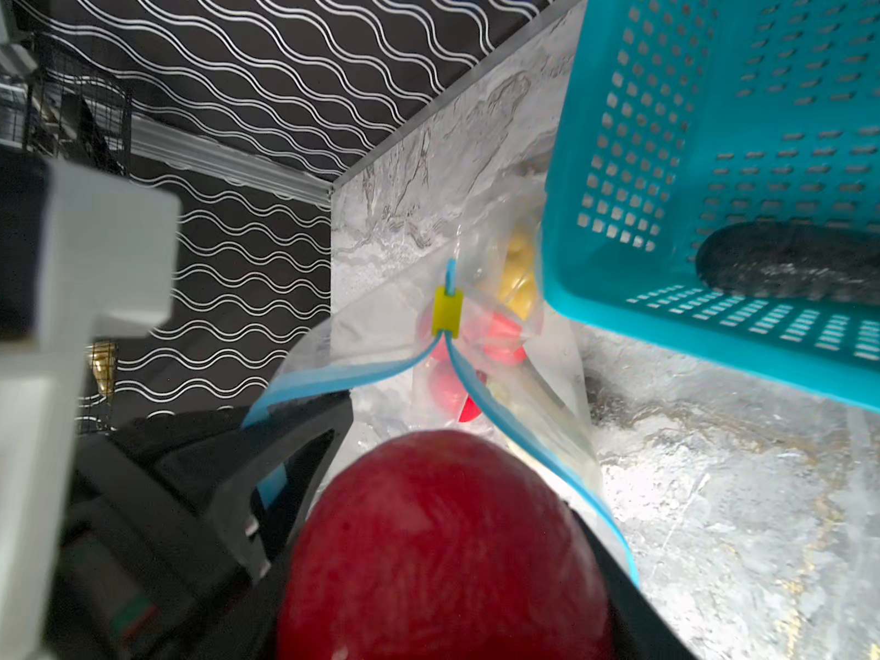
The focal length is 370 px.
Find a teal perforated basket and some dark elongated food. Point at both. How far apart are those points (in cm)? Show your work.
Teal perforated basket: at (791, 142), depth ≈ 21.4 cm
Dark elongated food: at (847, 269), depth ≈ 17.1 cm
Gap in the image plane ≈ 7.6 cm
Depth gap = 21.4 − 17.1 = 4.3 cm
Distance = √(gap in the image plane² + depth gap²) = √(7.6² + 4.3²) = 8.7 cm
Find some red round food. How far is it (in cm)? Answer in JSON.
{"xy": [441, 549], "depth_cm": 5.9}
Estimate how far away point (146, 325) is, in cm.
7.9
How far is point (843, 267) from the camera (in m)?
0.17
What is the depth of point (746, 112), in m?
0.23
